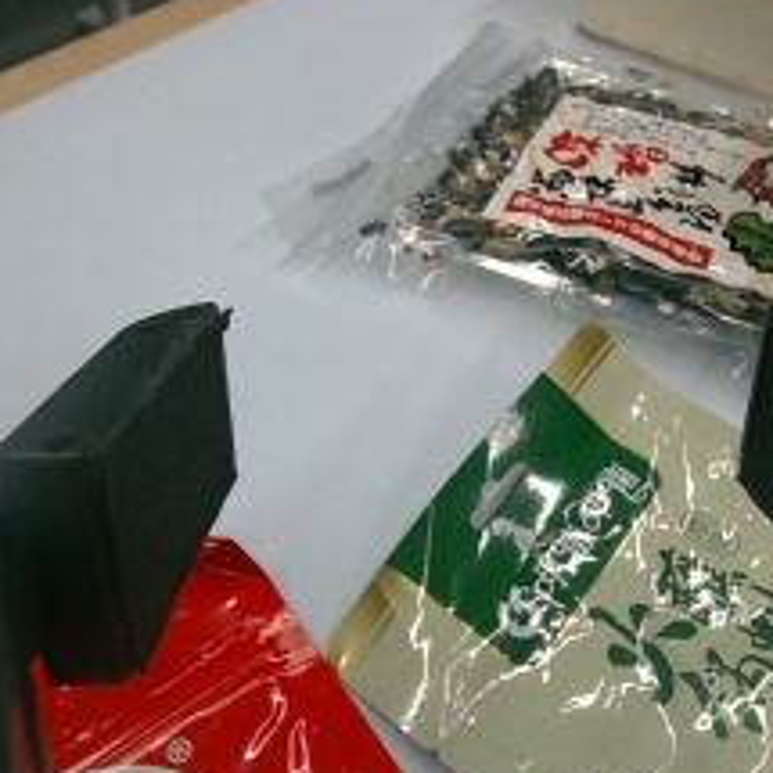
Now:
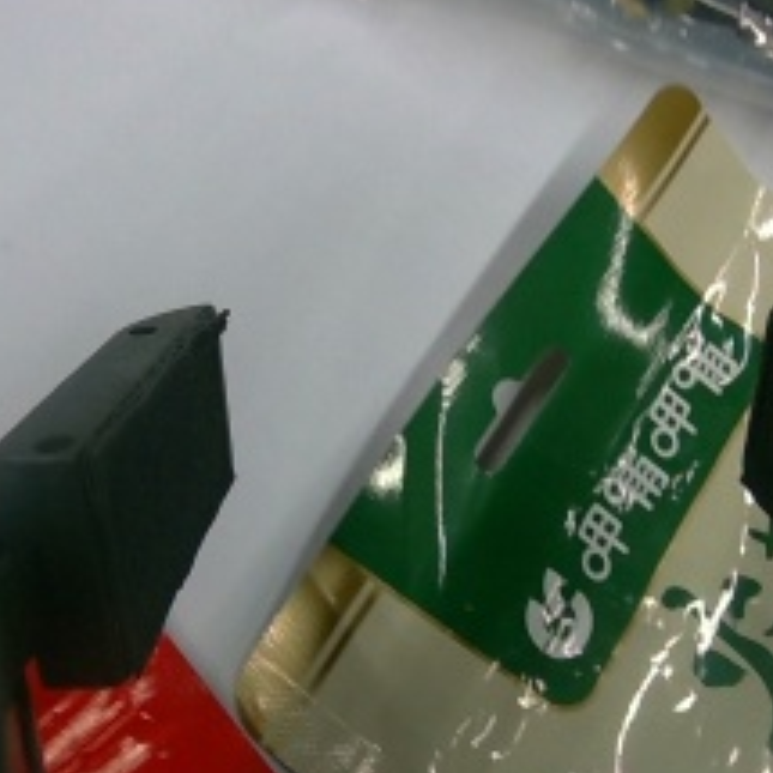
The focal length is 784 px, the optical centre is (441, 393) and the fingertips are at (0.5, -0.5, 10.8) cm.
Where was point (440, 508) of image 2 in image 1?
[451, 545]
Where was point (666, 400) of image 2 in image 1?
[593, 498]
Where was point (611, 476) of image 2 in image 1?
[556, 538]
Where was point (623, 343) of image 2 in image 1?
[564, 462]
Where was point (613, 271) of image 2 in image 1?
[555, 423]
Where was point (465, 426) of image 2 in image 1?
[467, 501]
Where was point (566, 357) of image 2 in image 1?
[528, 469]
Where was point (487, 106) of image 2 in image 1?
[494, 345]
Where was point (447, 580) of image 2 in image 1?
[453, 586]
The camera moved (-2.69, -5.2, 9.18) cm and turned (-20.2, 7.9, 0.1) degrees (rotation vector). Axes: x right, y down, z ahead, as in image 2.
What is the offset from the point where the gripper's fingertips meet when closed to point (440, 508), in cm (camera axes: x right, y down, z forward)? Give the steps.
Same point in image 1: (451, 545)
Lens distortion: small
Without the rotation = (451, 545) rotated by (20.2, -7.9, -0.1) degrees = (342, 265)
Shift in y = 265 - 508 = -243 px
Pixels from centre = 265 - 393 = -128 px
Depth = (focal length * move down - pixels from centre * move ahead) / shift = (784 * (-5.2) - (-128) * 9.18) / (-243) = (-4076.8 - (-1175.04)) / (-243) = -2901.76 / (-243) = 11.9 cm
Right of the camera = (x - centre x) * depth / focal length = (440 - 441) * 11.9 / 784 = 0.0 cm
Down from the camera = (y - centre y) * depth / focal length = (508 - 393) * 11.9 / 784 = 1.7 cm
From the fingertips = (right, down, depth) - fingertips = (0.0, 1.7, 11.9) - (0.5, -0.5, 10.8) = (-0.5, 2.2, 1.1) cm
Between the fingers? no
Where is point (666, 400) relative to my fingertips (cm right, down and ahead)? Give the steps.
Same point in image 1: (593, 498)
Lens distortion: small
Without the rotation = (593, 498) rotated by (20.2, -7.9, -0.1) degrees = (483, 218)
Shift in x = 483 - 666 = -183 px
Pixels from centre = 483 - 441 = 42 px
Depth = (focal length * move right - pixels from centre * move ahead) / shift = (784 * (-2.69) - 42 * 9.18) / (-183) = (-2108.96 - 385.56) / (-183) = -2494.52 / (-183) = 13.6 cm
Right of the camera = (x - centre x) * depth / focal length = (666 - 441) * 13.6 / 784 = 3.9 cm
Down from the camera = (y - centre y) * depth / focal length = (400 - 393) * 13.6 / 784 = 0.1 cm
From the fingertips = (right, down, depth) - fingertips = (3.9, 0.1, 13.6) - (0.5, -0.5, 10.8) = (3.4, 0.6, 2.8) cm
Between the fingers? no
